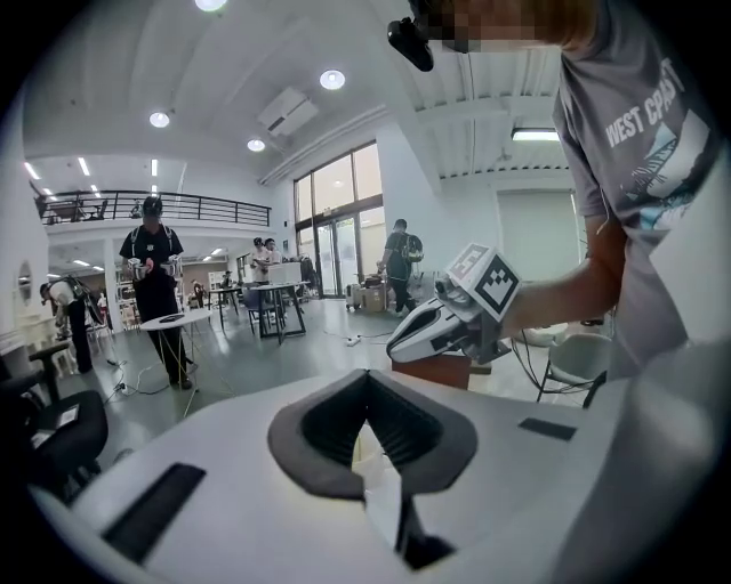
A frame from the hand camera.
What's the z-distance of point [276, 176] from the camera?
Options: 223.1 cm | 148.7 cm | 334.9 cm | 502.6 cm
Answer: 502.6 cm
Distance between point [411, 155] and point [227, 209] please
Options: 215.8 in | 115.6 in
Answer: 215.8 in
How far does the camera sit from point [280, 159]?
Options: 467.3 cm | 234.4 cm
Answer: 467.3 cm
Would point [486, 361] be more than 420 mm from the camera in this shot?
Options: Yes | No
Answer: No
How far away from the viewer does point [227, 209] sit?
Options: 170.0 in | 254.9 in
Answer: 170.0 in
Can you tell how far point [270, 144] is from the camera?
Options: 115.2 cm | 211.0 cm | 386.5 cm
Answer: 386.5 cm
